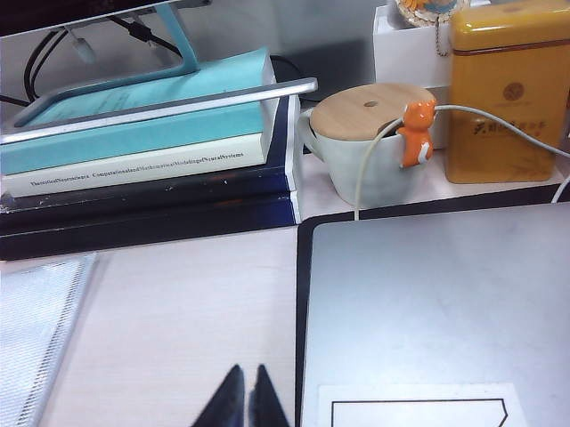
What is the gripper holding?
Nothing
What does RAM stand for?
Random access memory
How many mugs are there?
There is one mug.
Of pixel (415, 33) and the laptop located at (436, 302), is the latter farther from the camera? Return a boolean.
False
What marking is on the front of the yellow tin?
A round emblem with writing below
